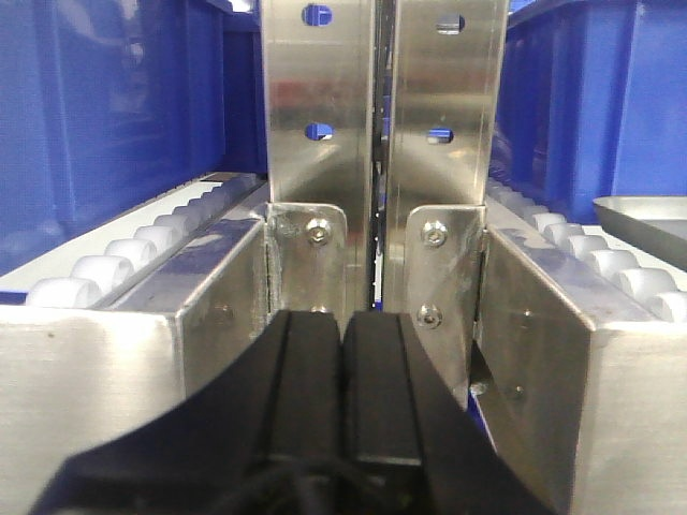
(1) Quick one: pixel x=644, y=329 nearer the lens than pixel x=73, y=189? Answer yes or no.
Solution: yes
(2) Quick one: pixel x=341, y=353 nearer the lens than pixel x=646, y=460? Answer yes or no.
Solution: yes
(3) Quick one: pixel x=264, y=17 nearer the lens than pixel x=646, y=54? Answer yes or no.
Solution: yes
